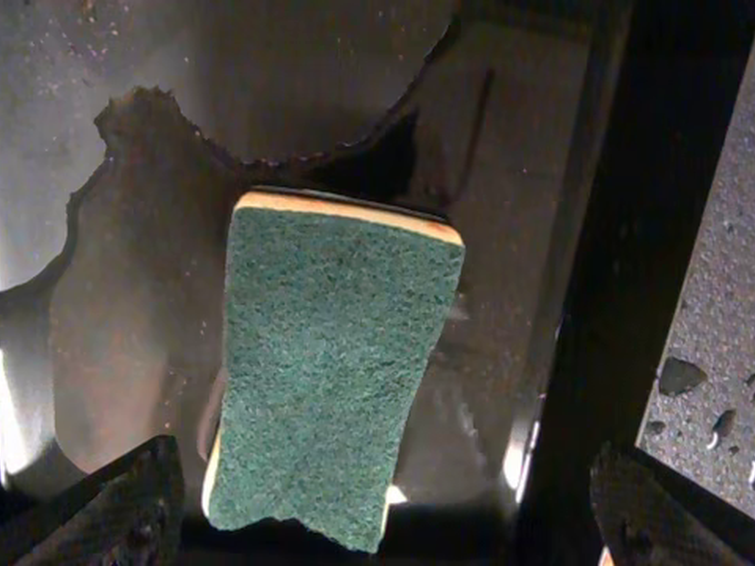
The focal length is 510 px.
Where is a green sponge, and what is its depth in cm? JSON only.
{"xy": [345, 268], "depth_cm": 12.1}
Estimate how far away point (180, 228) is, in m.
0.145
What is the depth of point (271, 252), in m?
0.119
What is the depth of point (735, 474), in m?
0.181
